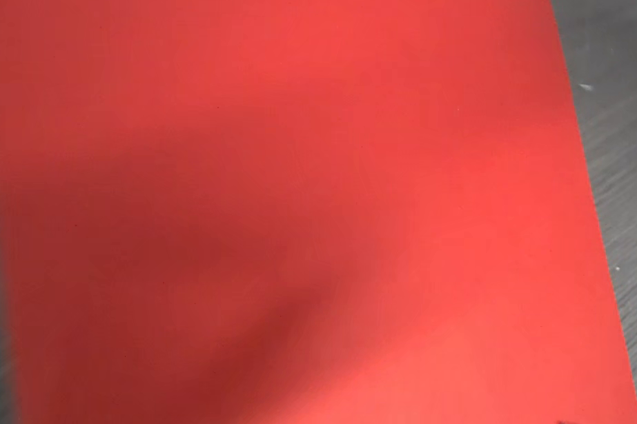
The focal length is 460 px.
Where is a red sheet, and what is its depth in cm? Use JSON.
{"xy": [299, 237], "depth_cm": 14.9}
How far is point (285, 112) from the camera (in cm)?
15.3
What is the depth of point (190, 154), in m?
0.139
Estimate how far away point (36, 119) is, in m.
0.124
